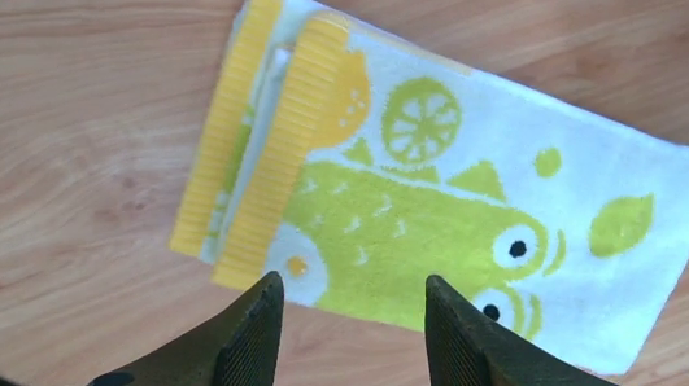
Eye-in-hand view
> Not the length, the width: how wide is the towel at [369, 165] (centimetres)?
About 12.2 cm.
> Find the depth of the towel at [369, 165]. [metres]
About 0.224 m.
